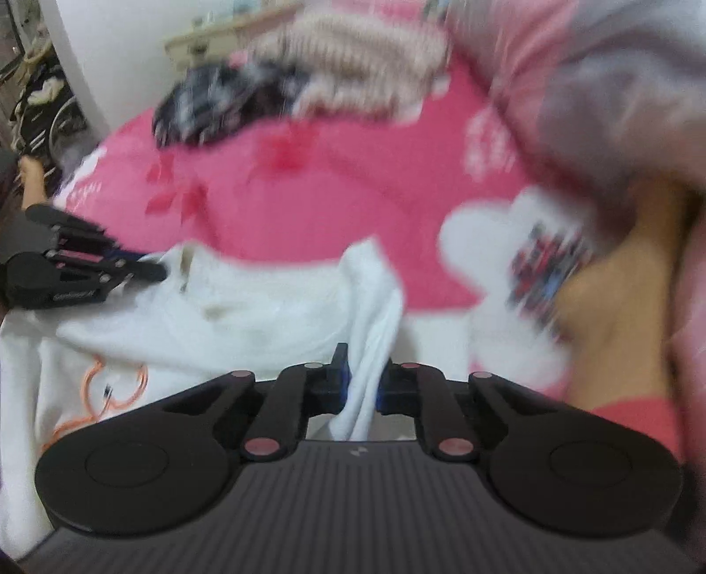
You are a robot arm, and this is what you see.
### From the camera, how far is point column 299, row 59?
(A) 21 cm (B) 69 cm (C) 38 cm
(C)

### Need depth of point column 395, row 548 from the camera.
(A) 12 cm (B) 4 cm (C) 5 cm (D) 8 cm
(B)

### Find the distance between point column 471, row 360 and the camera.
(A) 46 cm (B) 31 cm (C) 21 cm (D) 14 cm
(C)

### For the log: distance between point column 536, row 468 and point column 233, row 410?
(A) 15 cm (B) 10 cm (C) 7 cm (D) 23 cm
(C)

### Check whether point column 536, row 468 lies at a greater depth than point column 379, row 118.
(A) Yes (B) No
(B)

### Determine the distance from point column 379, row 118 to point column 299, row 59.
(A) 9 cm (B) 16 cm
(B)

### Distance of point column 122, row 436 from camera < 2 cm?
(A) Yes (B) No
(B)

